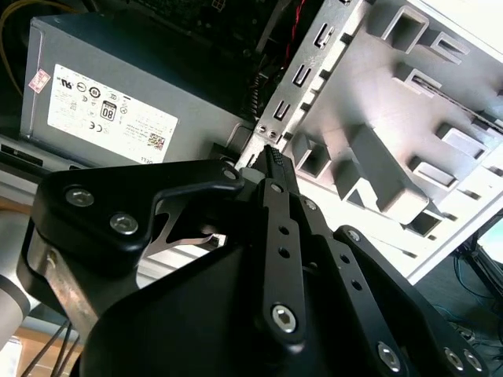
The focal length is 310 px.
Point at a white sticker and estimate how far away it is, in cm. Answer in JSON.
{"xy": [89, 110], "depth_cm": 19.7}
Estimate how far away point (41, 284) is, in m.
0.086
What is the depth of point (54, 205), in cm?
7.2
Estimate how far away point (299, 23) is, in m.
0.163
